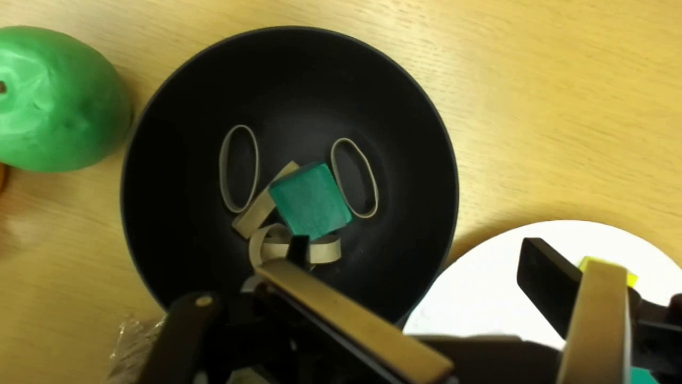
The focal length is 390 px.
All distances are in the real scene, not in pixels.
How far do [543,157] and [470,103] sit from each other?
6.3 cm

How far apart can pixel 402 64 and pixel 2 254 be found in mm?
293

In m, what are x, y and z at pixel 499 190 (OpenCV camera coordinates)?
(0.107, -0.003, 0.267)

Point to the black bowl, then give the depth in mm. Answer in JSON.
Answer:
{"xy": [395, 128], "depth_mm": 234}

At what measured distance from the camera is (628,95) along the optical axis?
26.7 cm

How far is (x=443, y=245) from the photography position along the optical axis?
204 millimetres

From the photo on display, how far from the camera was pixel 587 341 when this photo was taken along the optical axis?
3.30 inches

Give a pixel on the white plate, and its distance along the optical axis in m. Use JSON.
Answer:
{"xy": [490, 287], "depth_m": 0.264}

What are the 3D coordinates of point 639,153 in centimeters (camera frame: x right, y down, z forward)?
(20.3, -2.8, 26.8)

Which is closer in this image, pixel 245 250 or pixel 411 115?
pixel 411 115

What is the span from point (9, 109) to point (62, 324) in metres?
0.150

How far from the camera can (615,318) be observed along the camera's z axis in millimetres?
94

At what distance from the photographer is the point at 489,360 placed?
0.282ft

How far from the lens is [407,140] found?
228 mm

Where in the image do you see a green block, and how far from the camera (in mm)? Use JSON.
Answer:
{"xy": [311, 202], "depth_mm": 231}

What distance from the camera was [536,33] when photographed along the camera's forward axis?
0.263 m

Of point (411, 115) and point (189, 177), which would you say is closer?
point (411, 115)

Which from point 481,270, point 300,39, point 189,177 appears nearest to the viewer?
point 300,39

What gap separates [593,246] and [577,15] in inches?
6.09

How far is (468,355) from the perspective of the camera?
86mm
